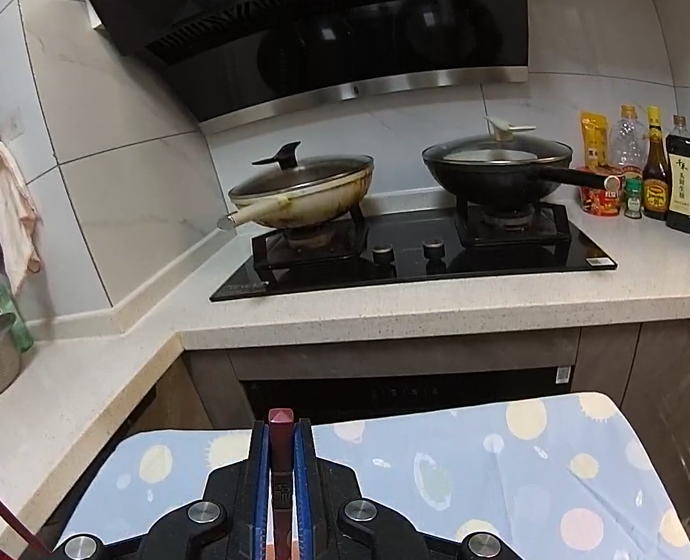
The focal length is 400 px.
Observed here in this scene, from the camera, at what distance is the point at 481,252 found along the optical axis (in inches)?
28.29

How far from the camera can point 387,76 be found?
2.970ft

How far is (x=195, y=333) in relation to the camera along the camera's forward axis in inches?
25.56

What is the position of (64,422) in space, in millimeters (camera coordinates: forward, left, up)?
(441, 399, -197)

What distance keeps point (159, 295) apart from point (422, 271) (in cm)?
55.6

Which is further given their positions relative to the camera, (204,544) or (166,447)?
(166,447)

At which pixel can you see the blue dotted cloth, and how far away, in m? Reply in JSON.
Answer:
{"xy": [505, 482], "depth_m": 0.341}

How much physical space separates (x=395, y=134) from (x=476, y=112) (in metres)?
0.233

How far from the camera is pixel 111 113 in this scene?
709 millimetres

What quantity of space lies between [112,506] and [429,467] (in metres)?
0.376

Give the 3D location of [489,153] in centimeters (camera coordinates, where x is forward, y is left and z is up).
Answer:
(69.8, -27.7, 24.3)

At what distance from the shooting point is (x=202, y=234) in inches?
40.82

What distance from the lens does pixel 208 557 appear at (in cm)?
5.9

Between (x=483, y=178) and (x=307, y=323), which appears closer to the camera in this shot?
(x=307, y=323)

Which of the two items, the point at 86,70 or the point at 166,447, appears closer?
the point at 166,447

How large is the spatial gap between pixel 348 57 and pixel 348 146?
0.869 ft

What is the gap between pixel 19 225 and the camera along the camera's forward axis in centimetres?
59.1

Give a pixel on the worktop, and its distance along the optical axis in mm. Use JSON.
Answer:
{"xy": [409, 308], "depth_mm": 584}

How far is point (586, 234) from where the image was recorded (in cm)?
74.4
